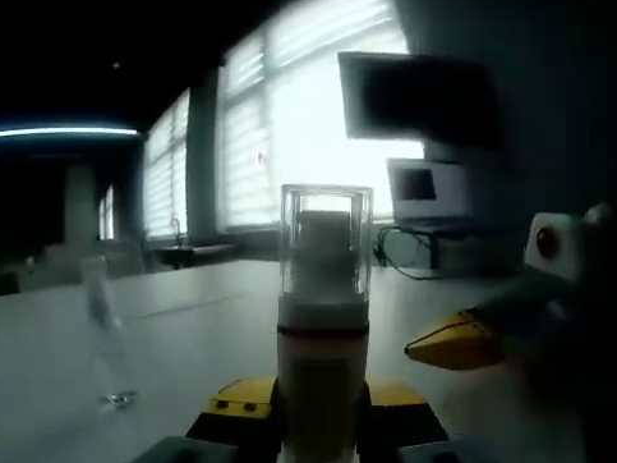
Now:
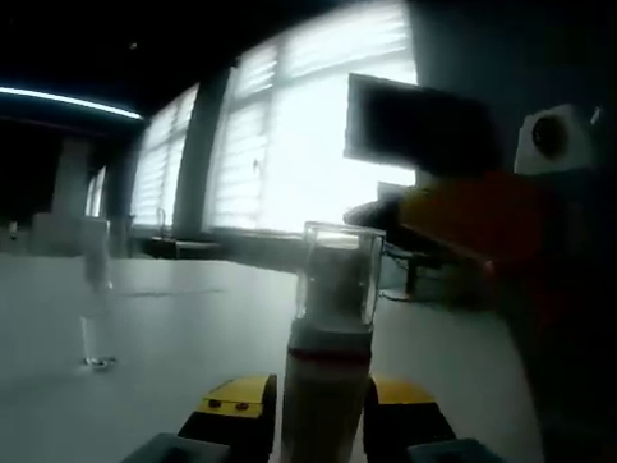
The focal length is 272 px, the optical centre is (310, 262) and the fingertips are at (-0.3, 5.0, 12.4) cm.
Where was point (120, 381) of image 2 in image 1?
[142, 414]
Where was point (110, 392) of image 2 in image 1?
[133, 427]
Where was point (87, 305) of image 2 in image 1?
[98, 344]
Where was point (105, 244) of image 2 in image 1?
[103, 282]
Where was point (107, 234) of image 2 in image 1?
[107, 268]
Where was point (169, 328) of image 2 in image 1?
[189, 347]
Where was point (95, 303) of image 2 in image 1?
[106, 342]
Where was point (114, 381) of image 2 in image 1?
[136, 416]
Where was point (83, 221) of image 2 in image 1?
[81, 260]
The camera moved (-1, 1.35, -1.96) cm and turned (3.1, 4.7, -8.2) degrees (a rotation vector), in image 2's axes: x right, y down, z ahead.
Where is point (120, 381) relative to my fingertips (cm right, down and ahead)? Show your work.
Match in image 1: (142, 414)
Lens distortion: too large to triangulate
Depth ~ 15.6 cm
Right of the camera ~ -14.6 cm
Down from the camera ~ 9.2 cm
Offset = (right, down, depth) - fingertips = (-14.6, 9.2, 15.6) - (-0.3, 5.0, 12.4) = (-14.3, 4.2, 3.2) cm
Between the fingers? no
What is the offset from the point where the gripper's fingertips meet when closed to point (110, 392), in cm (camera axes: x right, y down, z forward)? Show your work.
Match in image 1: (133, 427)
Lens distortion: too large to triangulate
Depth ~ 13.8 cm
Right of the camera ~ -14.3 cm
Down from the camera ~ 9.2 cm
Offset = (right, down, depth) - fingertips = (-14.3, 9.2, 13.8) - (-0.3, 5.0, 12.4) = (-14.0, 4.2, 1.4) cm
Between the fingers? no
